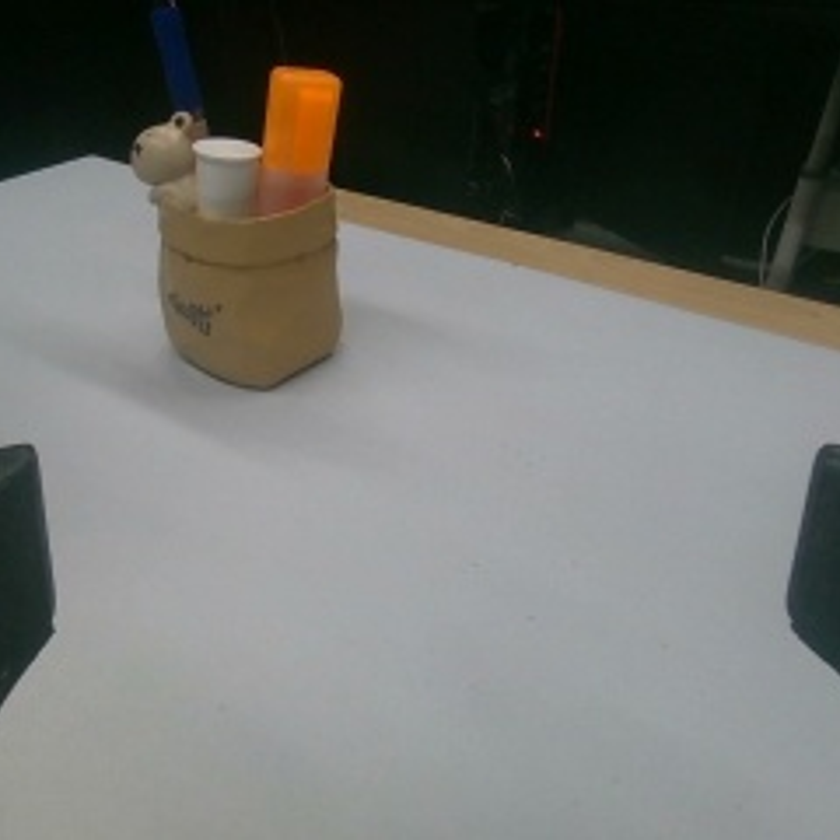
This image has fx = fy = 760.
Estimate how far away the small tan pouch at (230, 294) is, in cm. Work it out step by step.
Real size ≈ 7.6 cm
Edge pixels: (163, 298), (338, 288)
Size in pixels = sqrt((338 - 163)^2 + (298 - 288)^2) = 175 px
Distance from the camera = focal length * real size / size in pixels = 760 * 7.6 / 175 = 33.0 cm
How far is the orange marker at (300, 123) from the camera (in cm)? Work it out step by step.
Real size ≈ 5.1 cm
Edge pixels: (290, 208), (307, 72)
Size in pixels = sqrt((307 - 290)^2 + (208 - 72)^2) = 137 px
Distance from the camera = focal length * real size / size in pixels = 760 * 5.1 / 137 = 28.3 cm
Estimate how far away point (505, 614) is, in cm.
22.7
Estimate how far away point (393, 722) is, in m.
0.198
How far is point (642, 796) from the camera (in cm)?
18.0
